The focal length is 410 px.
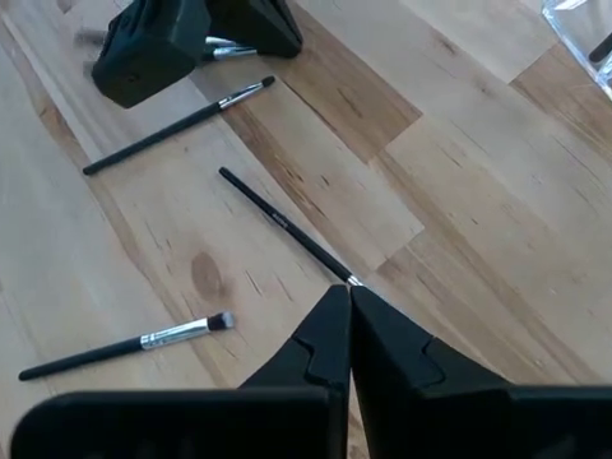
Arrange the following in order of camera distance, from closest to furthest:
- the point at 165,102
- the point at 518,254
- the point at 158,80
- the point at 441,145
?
the point at 158,80 → the point at 518,254 → the point at 441,145 → the point at 165,102

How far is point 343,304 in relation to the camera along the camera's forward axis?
0.091 meters

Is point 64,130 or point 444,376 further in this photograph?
point 64,130

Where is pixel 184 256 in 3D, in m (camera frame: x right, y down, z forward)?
(-0.071, 0.016, 0.244)

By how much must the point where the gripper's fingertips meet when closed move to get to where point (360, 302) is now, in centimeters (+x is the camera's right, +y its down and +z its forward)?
(-0.1, -0.2, -1.7)

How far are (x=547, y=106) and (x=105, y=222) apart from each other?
268 millimetres

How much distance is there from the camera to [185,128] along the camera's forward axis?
10.62 inches

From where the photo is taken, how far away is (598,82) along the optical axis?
21.0cm

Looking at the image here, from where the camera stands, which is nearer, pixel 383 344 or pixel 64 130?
pixel 383 344

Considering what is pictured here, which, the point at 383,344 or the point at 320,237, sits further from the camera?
the point at 320,237

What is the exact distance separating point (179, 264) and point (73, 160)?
119mm

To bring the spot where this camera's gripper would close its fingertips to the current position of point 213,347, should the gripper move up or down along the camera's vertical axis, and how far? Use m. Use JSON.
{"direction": "down", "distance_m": 0.045}

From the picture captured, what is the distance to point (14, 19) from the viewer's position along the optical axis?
34.7 centimetres

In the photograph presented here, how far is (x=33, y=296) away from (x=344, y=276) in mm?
200

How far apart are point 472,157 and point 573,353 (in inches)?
4.15

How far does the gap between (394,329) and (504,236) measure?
14.9cm

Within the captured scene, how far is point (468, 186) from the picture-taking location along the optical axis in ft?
0.699

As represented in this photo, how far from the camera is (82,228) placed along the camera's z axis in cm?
26.9

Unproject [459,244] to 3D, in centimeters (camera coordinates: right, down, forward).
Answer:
(7.8, 0.7, 20.6)

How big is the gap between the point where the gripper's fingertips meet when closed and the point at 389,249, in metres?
0.111

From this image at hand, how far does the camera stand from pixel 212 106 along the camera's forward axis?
26.4cm

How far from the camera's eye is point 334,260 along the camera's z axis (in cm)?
21.9

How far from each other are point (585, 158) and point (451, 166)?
0.211ft

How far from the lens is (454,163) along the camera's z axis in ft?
0.717

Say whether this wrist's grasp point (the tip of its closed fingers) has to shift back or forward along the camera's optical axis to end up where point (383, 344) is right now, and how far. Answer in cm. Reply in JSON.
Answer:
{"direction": "back", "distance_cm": 3.6}

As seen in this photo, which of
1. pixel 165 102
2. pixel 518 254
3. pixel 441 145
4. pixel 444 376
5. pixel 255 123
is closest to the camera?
pixel 444 376

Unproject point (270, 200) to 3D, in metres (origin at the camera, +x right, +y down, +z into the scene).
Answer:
(-0.020, -0.017, 0.240)
